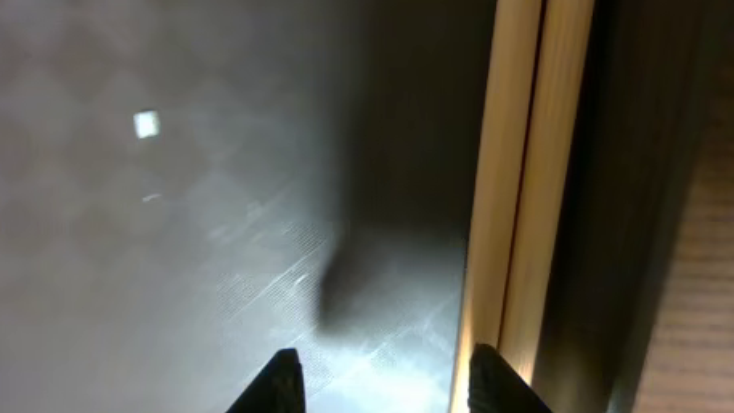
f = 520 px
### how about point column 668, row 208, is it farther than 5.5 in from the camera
no

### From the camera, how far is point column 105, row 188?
4.2 in

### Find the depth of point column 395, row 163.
3.8 in

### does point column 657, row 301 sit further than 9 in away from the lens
no

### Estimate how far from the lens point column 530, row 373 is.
4.1 in

